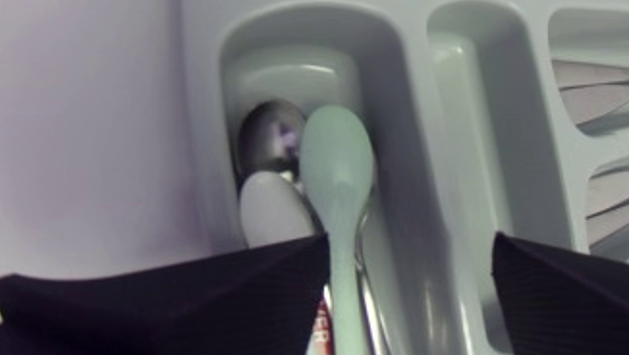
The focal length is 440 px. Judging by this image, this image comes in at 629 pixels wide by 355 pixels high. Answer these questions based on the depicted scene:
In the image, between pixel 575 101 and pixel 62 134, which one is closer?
pixel 62 134

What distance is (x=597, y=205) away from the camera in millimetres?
190

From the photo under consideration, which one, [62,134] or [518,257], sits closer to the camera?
[518,257]

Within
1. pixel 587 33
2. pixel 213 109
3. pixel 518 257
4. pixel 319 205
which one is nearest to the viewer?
pixel 518 257

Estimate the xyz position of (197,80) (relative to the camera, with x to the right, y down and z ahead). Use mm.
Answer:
(-34, -26, 120)

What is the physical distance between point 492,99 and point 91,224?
0.156 meters

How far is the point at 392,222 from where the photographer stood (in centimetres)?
15.2

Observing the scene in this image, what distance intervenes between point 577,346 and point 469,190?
0.337 feet

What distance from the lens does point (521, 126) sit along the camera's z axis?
0.148 metres

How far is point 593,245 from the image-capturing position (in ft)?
0.613

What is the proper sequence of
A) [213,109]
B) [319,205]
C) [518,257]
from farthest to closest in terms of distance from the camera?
[319,205], [213,109], [518,257]

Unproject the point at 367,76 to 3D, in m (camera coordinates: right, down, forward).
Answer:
(0.018, -0.035, 0.149)

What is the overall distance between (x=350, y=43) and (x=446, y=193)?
0.196 feet

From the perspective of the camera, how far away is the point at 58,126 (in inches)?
5.41

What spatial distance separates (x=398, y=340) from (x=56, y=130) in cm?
14.6

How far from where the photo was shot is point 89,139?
140mm

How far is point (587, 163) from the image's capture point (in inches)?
5.40

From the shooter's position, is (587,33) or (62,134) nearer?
(62,134)

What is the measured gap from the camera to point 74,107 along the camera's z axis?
14.0 cm

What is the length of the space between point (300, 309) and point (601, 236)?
171 millimetres

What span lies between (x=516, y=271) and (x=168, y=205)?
0.363ft

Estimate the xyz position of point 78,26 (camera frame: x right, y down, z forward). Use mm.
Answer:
(-92, -52, 141)

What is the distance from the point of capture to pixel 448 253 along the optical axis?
127 mm
